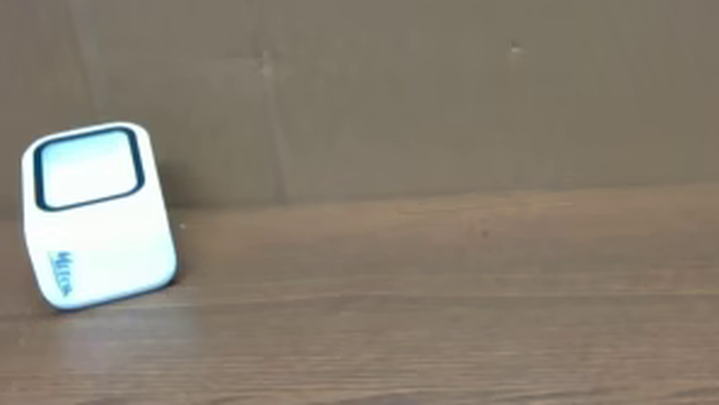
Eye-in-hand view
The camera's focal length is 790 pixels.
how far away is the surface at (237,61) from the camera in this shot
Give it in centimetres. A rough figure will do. 62 cm
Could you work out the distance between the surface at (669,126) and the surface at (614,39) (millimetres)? 83 mm
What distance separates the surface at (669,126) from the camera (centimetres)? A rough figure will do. 59 cm
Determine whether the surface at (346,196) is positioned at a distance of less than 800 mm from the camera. yes
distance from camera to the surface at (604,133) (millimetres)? 601 mm
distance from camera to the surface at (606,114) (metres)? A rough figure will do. 0.59 m
